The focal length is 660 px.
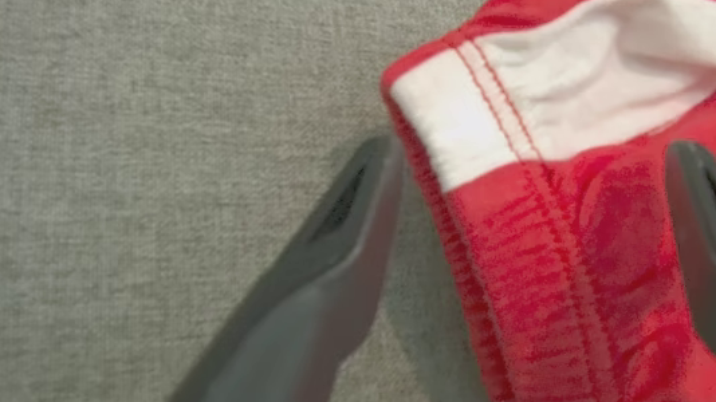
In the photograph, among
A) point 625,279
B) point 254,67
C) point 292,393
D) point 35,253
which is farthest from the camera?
point 254,67

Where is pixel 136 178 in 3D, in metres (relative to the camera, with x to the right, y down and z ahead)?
(-0.039, -0.005, 0.129)

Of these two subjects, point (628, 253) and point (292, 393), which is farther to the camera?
point (628, 253)

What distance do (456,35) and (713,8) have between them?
1.86 inches

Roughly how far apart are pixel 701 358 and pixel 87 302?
0.325 ft

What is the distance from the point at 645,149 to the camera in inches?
4.22

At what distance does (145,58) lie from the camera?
0.136 metres

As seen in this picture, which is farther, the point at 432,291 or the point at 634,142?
the point at 432,291

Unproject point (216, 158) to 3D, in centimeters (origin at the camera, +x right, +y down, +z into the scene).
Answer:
(-2.6, -0.9, 13.4)

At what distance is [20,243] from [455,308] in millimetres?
78

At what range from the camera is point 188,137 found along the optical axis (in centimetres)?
13.4

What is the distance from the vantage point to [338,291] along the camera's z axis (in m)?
0.081

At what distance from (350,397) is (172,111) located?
0.209 ft

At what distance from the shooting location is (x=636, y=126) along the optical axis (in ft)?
0.366

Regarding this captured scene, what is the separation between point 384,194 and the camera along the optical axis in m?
0.095

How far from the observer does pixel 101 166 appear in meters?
0.128

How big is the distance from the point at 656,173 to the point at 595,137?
0.012 meters

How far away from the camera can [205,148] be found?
0.134 metres

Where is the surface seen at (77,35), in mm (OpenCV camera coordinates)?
(-52, -32, 134)

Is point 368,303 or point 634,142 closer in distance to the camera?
point 368,303

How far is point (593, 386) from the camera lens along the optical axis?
0.330ft

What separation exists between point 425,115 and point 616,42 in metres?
0.037

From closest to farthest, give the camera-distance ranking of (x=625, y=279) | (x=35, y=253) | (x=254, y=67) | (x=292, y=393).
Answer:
(x=292, y=393) < (x=625, y=279) < (x=35, y=253) < (x=254, y=67)
